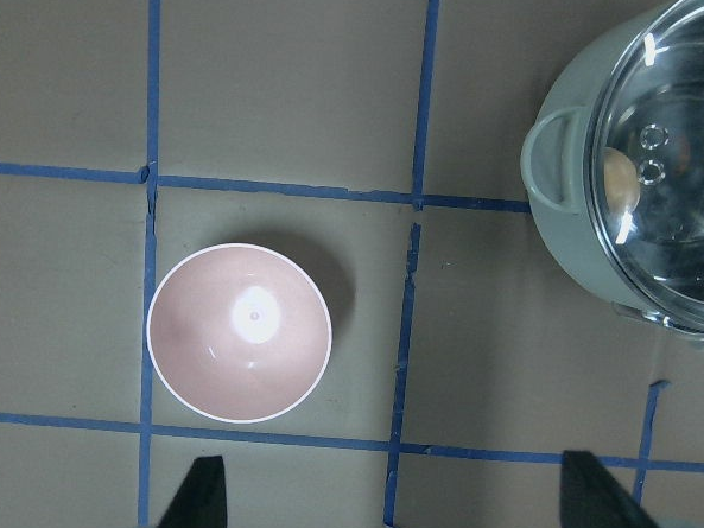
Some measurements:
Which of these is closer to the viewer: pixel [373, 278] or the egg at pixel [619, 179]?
It looks like the egg at pixel [619, 179] is nearer.
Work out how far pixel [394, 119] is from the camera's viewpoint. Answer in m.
The depth is 0.486 meters.
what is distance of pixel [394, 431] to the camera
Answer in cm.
I'd estimate 52.3 centimeters.
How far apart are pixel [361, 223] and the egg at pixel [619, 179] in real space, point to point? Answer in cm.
Just about 21.0 centimeters.
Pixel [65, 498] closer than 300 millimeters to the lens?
No.
